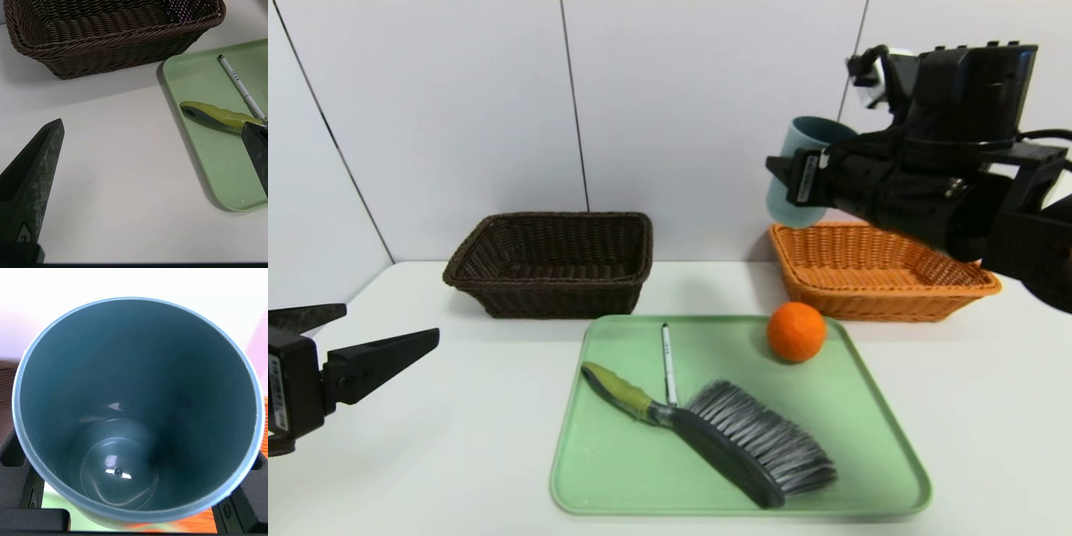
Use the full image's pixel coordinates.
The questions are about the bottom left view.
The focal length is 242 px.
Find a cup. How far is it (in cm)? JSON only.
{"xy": [137, 406], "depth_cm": 14.5}
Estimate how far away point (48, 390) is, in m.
0.098
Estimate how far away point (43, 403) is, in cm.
9.5
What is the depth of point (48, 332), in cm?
8.3
